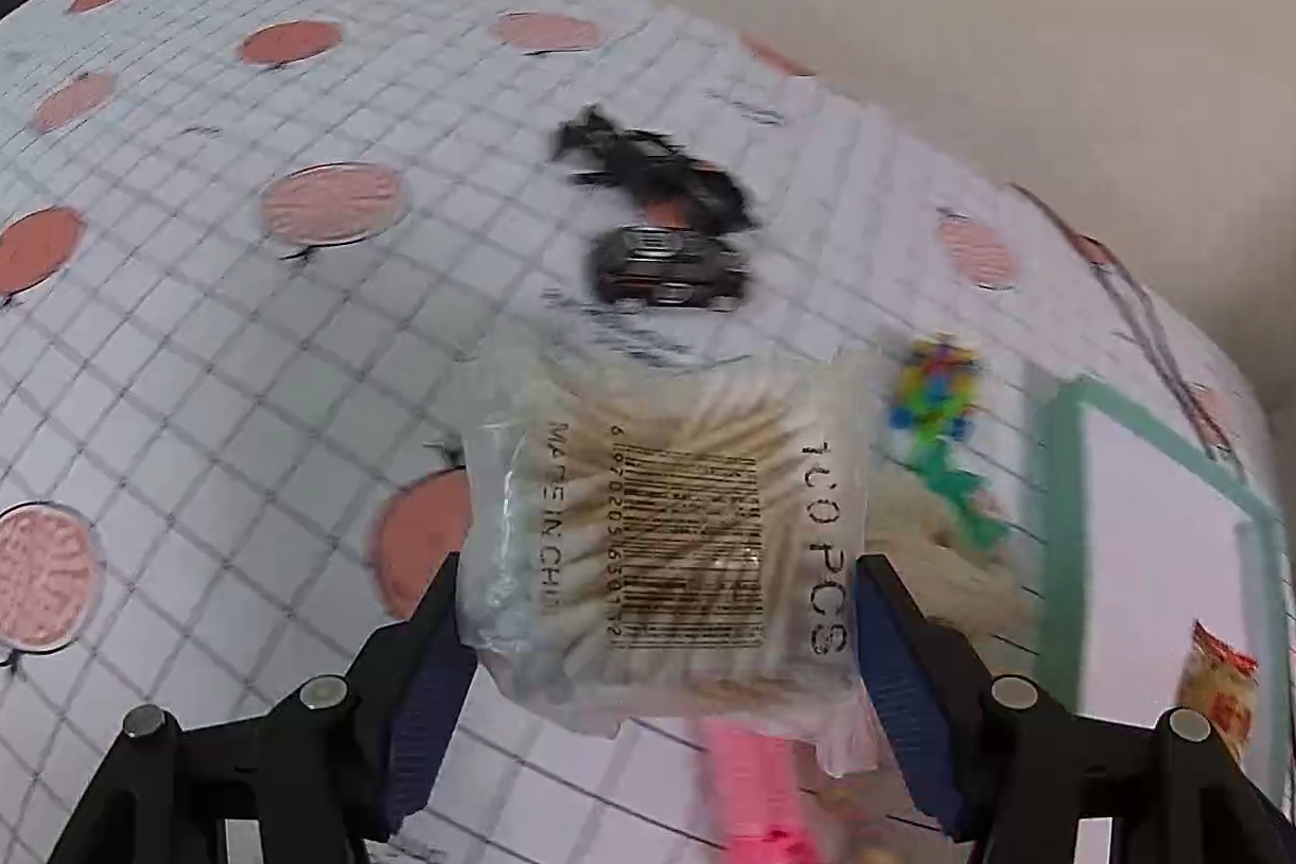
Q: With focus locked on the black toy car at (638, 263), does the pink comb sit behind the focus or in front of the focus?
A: in front of the focus
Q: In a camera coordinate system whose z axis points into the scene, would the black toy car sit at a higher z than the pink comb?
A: yes
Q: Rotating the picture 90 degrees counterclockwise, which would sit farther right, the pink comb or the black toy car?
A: the pink comb
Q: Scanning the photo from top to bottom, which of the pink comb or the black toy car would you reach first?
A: the black toy car
